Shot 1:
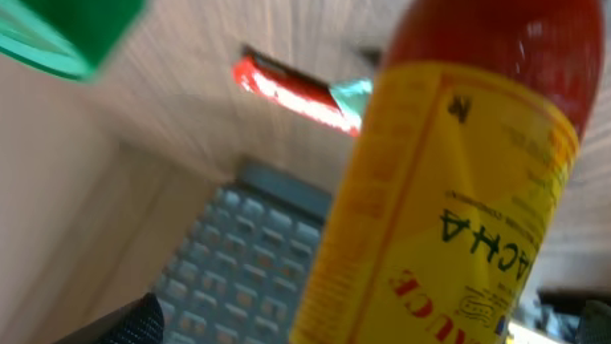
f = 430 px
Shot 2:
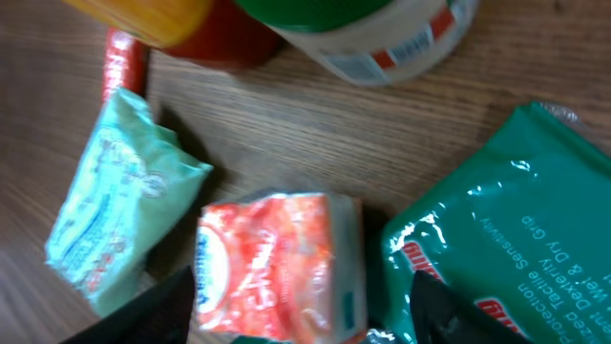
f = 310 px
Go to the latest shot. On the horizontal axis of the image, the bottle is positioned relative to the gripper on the left.
